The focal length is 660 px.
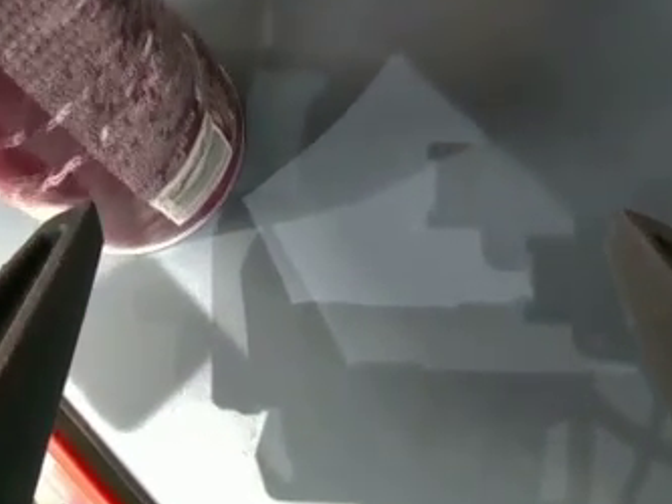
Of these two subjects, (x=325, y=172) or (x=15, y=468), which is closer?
(x=15, y=468)

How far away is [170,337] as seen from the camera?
19.9cm

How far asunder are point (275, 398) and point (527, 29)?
14.2 centimetres

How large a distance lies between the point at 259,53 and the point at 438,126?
6.3 centimetres

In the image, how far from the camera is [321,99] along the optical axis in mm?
211

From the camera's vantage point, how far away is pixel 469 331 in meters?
0.20

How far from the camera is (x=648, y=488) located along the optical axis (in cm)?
18.8

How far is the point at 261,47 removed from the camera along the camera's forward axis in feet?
0.70

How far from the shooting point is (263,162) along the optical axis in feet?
0.68

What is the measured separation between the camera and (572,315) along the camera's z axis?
197 millimetres

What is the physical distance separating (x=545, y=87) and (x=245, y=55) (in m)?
0.10

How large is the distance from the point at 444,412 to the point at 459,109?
9.4 centimetres

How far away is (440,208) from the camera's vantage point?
0.20 meters

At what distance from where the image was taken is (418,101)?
8.28 inches

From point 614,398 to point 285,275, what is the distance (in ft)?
0.34

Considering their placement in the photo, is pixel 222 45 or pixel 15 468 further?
pixel 222 45

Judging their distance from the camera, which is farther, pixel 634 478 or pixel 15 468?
pixel 634 478

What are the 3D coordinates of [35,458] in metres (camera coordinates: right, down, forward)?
(-0.042, 0.029, 0.090)

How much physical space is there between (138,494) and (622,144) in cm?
18.2

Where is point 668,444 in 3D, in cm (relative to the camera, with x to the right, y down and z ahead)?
(9.5, 5.5, 19.0)

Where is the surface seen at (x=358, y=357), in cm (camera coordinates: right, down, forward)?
(0.6, 3.1, 19.6)
